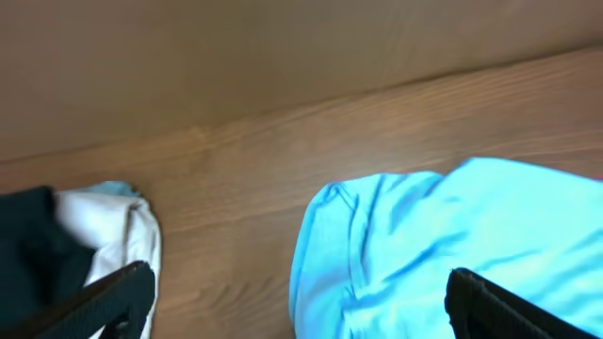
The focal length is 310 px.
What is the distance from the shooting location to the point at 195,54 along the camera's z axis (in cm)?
33.3

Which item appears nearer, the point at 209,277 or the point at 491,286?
the point at 491,286

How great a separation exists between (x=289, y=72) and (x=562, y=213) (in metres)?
0.428

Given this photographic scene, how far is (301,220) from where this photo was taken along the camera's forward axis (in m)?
0.446

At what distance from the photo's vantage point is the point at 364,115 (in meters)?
0.491

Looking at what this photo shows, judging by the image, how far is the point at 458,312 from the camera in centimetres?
8.9

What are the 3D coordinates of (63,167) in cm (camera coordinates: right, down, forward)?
(-39.0, -0.5, 49.4)

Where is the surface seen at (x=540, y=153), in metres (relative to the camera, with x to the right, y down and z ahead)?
(0.357, -0.026, 0.455)

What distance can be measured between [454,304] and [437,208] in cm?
37.8

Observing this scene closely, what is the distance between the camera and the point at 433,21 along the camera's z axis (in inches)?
14.31

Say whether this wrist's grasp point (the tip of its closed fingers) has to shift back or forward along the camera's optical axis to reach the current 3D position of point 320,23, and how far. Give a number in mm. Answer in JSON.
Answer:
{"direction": "forward", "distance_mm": 230}

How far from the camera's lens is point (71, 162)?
0.496m

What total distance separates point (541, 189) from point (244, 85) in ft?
1.467

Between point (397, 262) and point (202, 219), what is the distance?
0.286 meters

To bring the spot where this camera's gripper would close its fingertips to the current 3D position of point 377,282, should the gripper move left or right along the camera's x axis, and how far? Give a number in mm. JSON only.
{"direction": "right", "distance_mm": 101}

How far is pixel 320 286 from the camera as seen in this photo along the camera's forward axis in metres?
0.415

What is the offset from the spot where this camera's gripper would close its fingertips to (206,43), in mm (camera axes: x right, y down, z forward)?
(-100, -167, 225)

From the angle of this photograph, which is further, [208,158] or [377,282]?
[208,158]

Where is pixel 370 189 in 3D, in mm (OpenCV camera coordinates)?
(101, 29, 453)

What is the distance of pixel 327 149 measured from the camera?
477 mm

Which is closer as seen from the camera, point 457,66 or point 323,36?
point 323,36

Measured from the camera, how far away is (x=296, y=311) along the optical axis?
40.8 centimetres

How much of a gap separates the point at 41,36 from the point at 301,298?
397 millimetres

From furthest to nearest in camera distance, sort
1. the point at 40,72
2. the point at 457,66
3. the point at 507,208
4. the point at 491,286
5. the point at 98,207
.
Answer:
the point at 457,66 > the point at 507,208 > the point at 98,207 > the point at 40,72 > the point at 491,286

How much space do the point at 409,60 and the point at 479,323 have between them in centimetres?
42.3

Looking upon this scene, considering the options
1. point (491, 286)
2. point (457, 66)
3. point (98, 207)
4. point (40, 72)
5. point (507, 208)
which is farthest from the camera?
point (457, 66)

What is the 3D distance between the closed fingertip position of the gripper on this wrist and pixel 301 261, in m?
0.345
